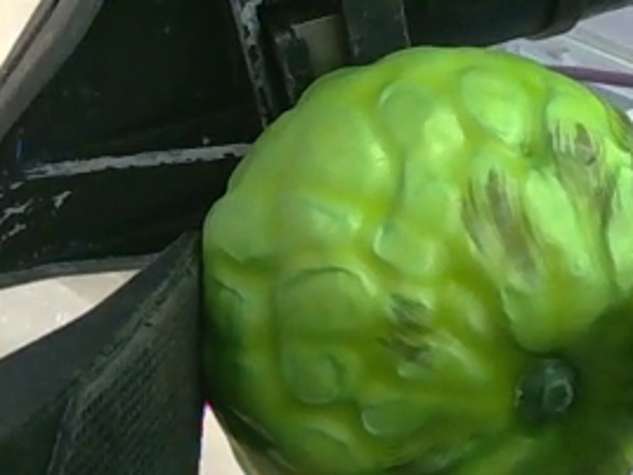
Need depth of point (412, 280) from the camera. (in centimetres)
around 12.1cm

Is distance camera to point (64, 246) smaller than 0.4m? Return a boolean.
true

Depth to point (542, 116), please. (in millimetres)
around 129mm

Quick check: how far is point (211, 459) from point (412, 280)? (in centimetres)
around 34.7cm

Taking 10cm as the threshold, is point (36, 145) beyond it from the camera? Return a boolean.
true

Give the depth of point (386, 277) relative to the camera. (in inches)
around 4.8in

